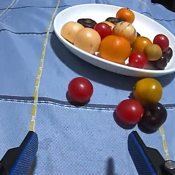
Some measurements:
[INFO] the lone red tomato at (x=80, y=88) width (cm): 2.9
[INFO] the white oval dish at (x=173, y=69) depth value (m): 0.198
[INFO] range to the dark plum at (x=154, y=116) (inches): 6.3
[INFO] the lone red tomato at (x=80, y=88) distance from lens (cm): 17.5
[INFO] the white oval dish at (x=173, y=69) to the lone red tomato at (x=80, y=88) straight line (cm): 14.0
